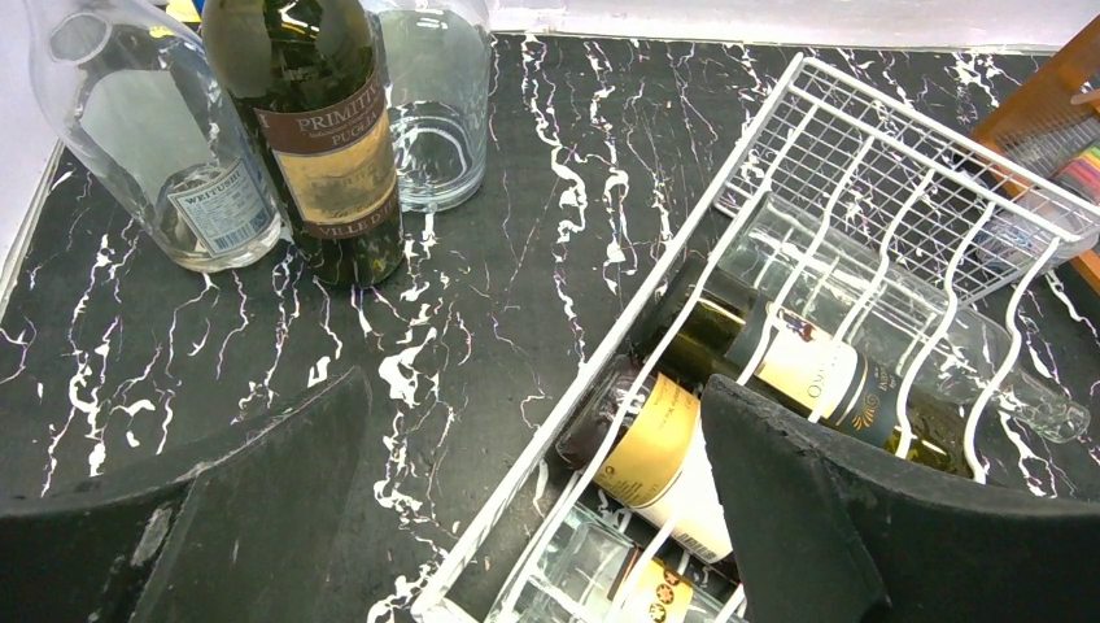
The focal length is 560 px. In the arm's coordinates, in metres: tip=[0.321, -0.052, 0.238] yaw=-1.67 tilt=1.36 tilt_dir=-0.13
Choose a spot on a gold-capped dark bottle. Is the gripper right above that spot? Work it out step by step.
Gold-capped dark bottle: pixel (292, 48)
Spot straight below the gripper: (490, 512)
Gap right in the picture ≈ -0.099 m
Gap up in the picture ≈ 0.156 m
Picture right, in the arm's axes = (cos(yaw), sin(yaw)) = (cos(-1.67), sin(-1.67)) = (-0.099, -0.995)
Picture up, in the arm's axes = (-sin(yaw), cos(yaw)) = (0.995, -0.099)
Move = gap right × picture right + gap up × picture up = -0.099 × (-0.099, -0.995) + 0.156 × (0.995, -0.099) = (0.165, 0.083) m
Goal = tip + move = (0.321, -0.052) + (0.165, 0.083) = (0.486, 0.031) m
Distance to move = √(0.165² + 0.083²) = 0.185 m
Lined up (within 0.02 m)? 0.185 ≥ 0.02, so no
